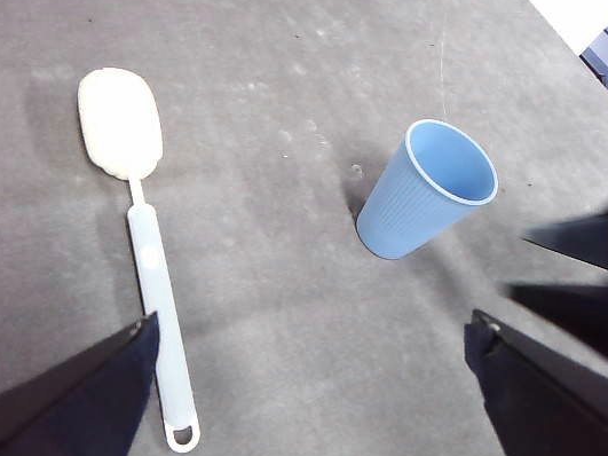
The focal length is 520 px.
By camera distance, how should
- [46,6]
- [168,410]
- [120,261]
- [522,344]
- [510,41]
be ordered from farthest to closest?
[510,41]
[46,6]
[120,261]
[168,410]
[522,344]

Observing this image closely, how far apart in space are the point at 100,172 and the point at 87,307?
11.2 centimetres

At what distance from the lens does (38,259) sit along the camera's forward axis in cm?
33.9

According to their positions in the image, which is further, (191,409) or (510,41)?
(510,41)

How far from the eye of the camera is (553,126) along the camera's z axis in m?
0.735

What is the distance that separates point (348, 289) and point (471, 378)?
123 millimetres

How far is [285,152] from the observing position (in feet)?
1.597

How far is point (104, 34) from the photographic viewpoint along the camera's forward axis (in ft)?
1.575

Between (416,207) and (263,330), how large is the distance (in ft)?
0.478

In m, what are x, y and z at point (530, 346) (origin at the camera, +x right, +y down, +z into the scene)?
(0.047, 0.025, 0.109)

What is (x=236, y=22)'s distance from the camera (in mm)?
574

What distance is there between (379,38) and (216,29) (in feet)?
0.760

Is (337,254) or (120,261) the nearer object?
(120,261)

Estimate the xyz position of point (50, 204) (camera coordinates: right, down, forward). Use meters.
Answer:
(-0.175, -0.016, 0.364)

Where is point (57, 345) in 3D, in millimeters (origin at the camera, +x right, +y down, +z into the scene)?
(-146, 70, 314)

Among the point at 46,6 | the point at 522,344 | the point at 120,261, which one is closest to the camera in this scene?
the point at 522,344

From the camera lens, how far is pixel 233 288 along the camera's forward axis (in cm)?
38.3

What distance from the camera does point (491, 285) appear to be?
495 mm

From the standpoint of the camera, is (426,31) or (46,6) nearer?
(46,6)

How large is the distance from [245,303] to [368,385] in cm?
10.8

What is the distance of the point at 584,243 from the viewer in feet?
1.203

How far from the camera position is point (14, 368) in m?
0.299

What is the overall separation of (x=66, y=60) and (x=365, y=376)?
357 mm
